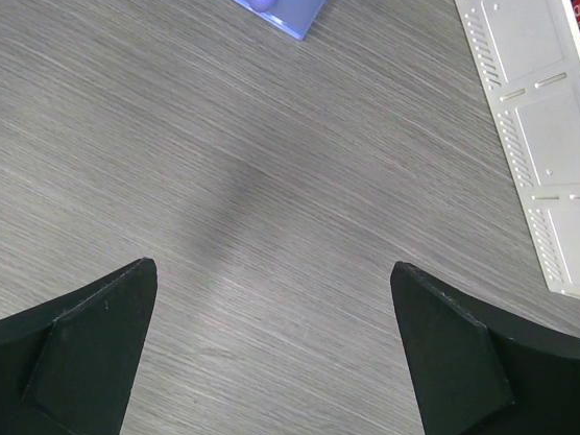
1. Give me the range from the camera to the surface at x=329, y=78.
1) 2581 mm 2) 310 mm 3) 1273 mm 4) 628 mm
2
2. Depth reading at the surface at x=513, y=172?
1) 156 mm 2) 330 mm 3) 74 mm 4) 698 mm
2
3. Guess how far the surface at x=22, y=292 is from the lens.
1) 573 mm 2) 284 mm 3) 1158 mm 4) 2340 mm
2
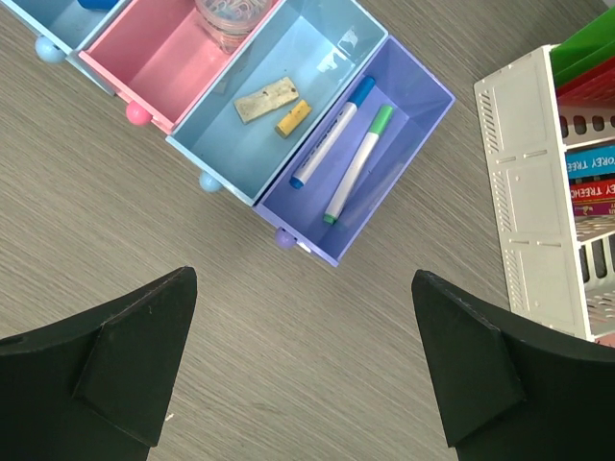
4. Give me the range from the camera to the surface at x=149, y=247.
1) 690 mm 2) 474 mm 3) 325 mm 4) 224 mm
3
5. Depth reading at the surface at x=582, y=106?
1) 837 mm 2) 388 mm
2
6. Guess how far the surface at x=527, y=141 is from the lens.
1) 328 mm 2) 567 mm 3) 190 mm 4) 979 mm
1
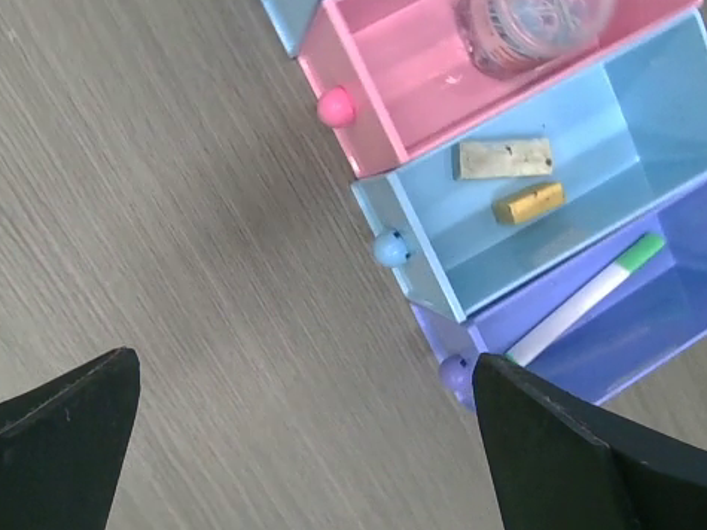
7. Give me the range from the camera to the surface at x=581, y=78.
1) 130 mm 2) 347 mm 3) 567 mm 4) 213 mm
2
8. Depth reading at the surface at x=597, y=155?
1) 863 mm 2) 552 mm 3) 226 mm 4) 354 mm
4
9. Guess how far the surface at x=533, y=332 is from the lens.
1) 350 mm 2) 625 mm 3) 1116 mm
1
